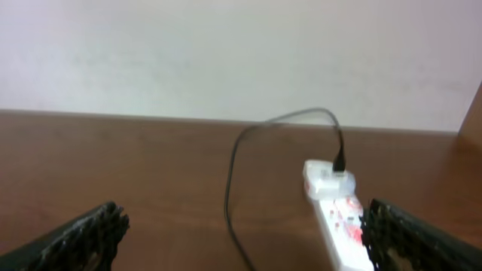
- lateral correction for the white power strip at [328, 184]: right
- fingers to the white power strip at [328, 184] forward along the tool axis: 217 mm
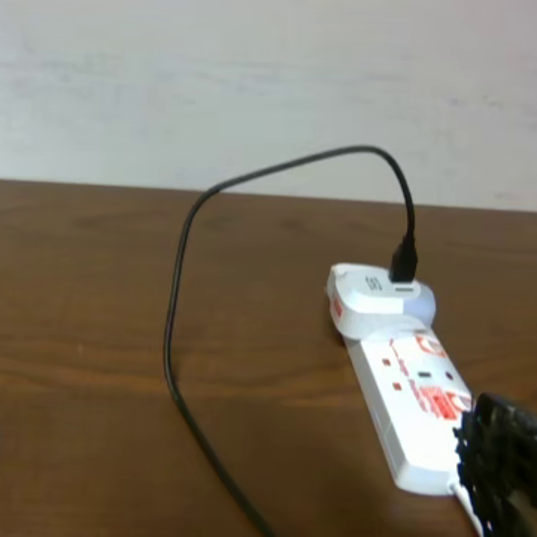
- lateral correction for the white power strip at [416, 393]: right
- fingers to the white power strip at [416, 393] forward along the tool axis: 170 mm
